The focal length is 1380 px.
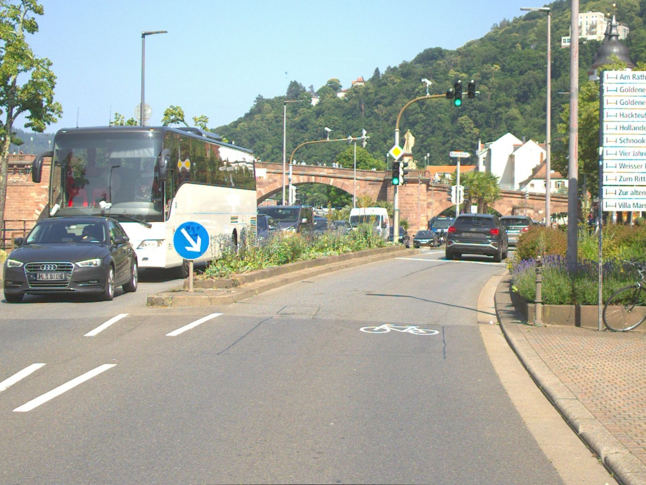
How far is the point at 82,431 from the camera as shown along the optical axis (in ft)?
31.1

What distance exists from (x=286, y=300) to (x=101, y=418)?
1203cm

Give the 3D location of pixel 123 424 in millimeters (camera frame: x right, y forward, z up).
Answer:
(-1409, 9756, -1279)

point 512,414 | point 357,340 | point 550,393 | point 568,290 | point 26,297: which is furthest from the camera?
point 26,297

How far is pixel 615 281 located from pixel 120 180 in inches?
609

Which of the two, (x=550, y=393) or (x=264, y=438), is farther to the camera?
(x=550, y=393)

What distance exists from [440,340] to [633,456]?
26.3ft

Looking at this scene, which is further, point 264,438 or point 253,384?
point 253,384

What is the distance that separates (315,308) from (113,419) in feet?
34.8

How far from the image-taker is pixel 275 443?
29.7 ft

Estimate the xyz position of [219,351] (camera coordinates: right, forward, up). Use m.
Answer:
(-1.11, 14.76, -1.15)

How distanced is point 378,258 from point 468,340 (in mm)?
22308

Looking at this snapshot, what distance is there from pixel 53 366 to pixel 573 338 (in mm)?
6323

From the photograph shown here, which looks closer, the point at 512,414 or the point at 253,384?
the point at 512,414

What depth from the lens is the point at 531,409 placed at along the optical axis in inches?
423

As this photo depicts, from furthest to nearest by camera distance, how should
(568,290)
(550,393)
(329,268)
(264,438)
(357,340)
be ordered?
(329,268)
(568,290)
(357,340)
(550,393)
(264,438)

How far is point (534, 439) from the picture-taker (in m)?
9.33

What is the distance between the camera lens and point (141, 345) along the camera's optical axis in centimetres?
1500

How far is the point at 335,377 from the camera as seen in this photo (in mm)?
12555

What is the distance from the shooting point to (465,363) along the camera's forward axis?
13.8 metres

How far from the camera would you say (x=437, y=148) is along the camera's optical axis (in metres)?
48.5

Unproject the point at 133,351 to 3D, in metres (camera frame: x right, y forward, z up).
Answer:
(-2.00, 14.56, -1.14)

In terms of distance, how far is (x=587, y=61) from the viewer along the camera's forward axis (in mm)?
18607
